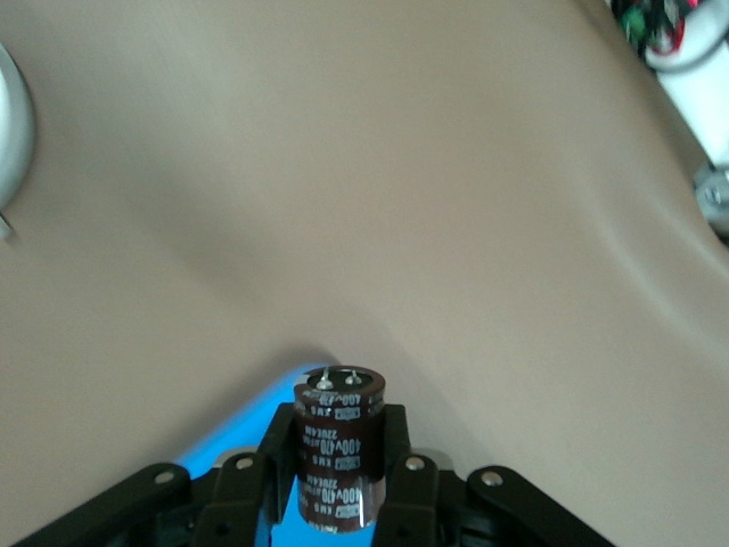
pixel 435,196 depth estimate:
33.9 centimeters
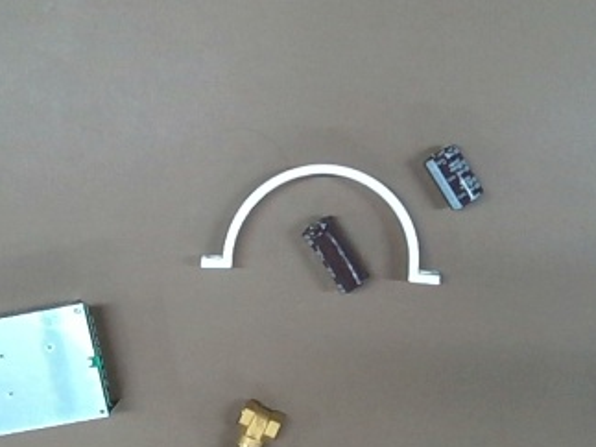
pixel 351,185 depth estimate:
61.0 centimeters
